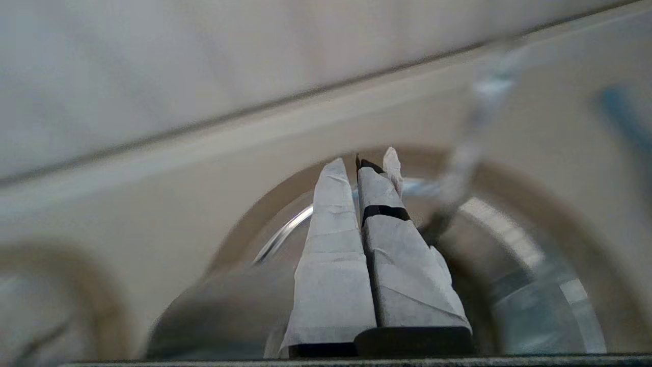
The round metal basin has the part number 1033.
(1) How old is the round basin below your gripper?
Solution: I can't tell its age from this picture.
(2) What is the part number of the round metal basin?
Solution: It's 1033.
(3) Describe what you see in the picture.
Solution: My gripper's two fingers, wrapped in whitish tape, point over a round metallic basin set in a beige surface, with much of the view blurred.
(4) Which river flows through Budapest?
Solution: The Danube.
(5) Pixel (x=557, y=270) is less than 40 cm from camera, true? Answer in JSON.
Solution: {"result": true}
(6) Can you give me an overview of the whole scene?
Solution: I'm looking over a beige surface with what looks like a round metal sink basin in it, and my taped gripper fingers are in front. Another round shape is partly visible at the lower left, and a blurry blue object is at the right edge. A pale, whitish area fills the top of the view.
